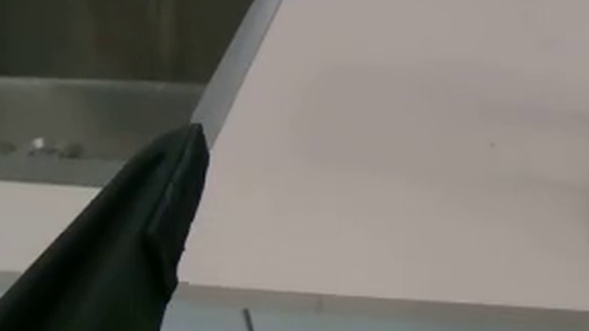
Q: I'm trying to tell which is farther from the camera, the surface at (514, 95) or the surface at (210, 305).
A) the surface at (514, 95)
B) the surface at (210, 305)
A: A)
Q: Depth to the surface at (280, 85), please.
A) 46.4 cm
B) 23.3 cm
C) 32.9 cm
D) 16.5 cm
A: A)
Q: Estimate depth: the surface at (530, 288).
A) 6.8 cm
B) 30.8 cm
C) 14.5 cm
A: B)
Q: Please estimate how far the surface at (210, 305) lies from the surface at (280, 85).
A) 9.1 cm
B) 17.5 cm
A: B)
Q: How much distance lies between the surface at (265, 19) and the surface at (514, 95), point to point?
A) 20.6 cm
B) 7.4 cm
C) 12.3 cm
A: A)
Q: Calculate the distance from the surface at (530, 288) to the surface at (325, 175).
A) 6.9 cm
B) 13.5 cm
A: B)
Q: Quick sanity check: the surface at (265, 19) more than 30 cm out from the camera?
A) Yes
B) No
A: A)
Q: Estimate the camera's range to the surface at (325, 175).
A) 72.6 cm
B) 38.8 cm
C) 11.1 cm
D) 20.8 cm
A: B)
